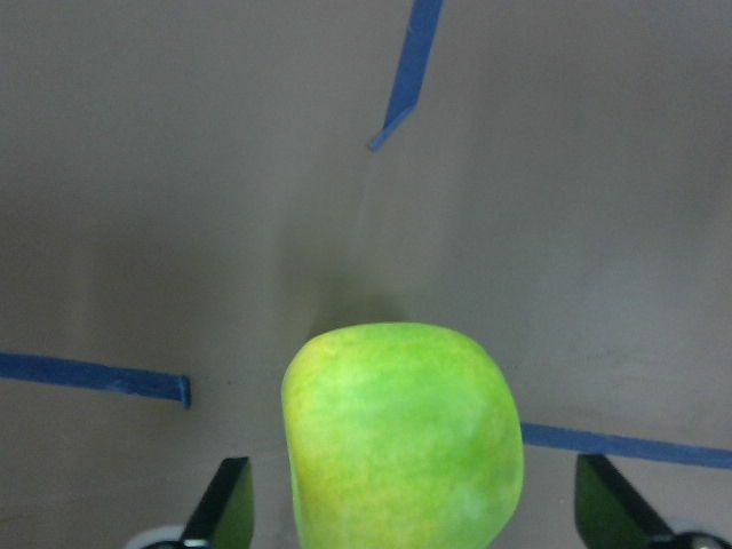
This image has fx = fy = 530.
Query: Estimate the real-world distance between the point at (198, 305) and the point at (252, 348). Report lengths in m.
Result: 0.025 metres.
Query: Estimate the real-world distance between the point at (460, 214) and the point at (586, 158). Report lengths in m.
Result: 0.053 metres.
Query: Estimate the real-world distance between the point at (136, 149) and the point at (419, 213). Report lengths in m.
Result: 0.098 metres.
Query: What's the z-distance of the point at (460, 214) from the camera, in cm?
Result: 19.8 centimetres.
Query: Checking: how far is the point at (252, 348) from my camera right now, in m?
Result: 0.195 metres.
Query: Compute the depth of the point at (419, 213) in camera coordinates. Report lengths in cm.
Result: 19.5 centimetres.
